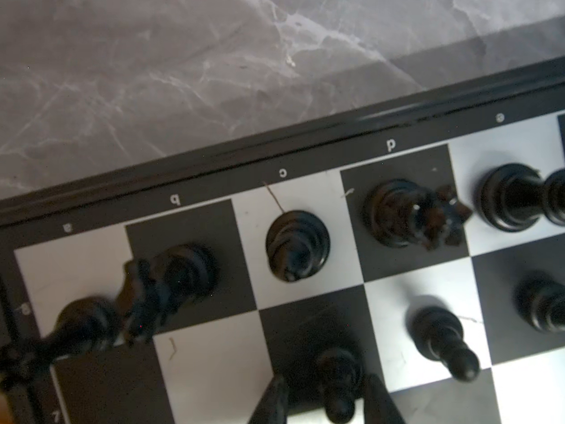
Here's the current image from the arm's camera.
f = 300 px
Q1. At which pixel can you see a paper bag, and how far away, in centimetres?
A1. I'd need a view that shows the paper bag, and this one doesn't.

Q2. Kindly provide the distance between the surface at (4, 327) and the surface at (246, 367).
A2. 7.9cm

Q3. What's the camera depth reading for the surface at (279, 77)?
A3. 11.8cm

Q4. Check: the black pawn at (339, 388) nearer than 15cm to camera?
A4. yes

